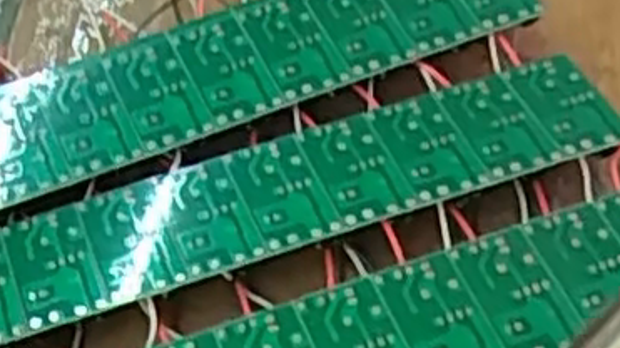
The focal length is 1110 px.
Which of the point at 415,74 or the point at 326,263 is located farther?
the point at 415,74

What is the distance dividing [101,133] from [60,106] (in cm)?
1.5

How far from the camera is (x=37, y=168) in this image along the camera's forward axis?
0.286 m

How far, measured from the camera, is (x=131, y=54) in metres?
0.309

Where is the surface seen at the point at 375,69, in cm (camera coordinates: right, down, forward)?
(1.8, -2.9, 31.2)

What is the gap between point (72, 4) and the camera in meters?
0.340

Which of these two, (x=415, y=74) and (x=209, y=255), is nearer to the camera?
(x=209, y=255)

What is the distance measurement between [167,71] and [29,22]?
60 millimetres

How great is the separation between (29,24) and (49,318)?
11.4 cm

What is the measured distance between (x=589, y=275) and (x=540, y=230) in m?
0.016

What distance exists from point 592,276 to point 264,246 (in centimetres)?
7.9

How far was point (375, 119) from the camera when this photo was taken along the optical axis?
304mm

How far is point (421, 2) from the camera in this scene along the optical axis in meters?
0.325

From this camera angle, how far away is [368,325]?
267 millimetres

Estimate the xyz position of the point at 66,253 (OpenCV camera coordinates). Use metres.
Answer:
(-0.061, 0.020, 0.274)

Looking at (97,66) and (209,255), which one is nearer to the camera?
(209,255)

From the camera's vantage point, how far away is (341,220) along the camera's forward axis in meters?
0.281

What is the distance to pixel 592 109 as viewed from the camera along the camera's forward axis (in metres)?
0.307

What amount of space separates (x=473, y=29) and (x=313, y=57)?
0.152ft

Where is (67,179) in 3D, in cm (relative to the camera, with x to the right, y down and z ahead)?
(-6.3, 0.2, 28.6)

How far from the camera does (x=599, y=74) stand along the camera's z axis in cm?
33.8
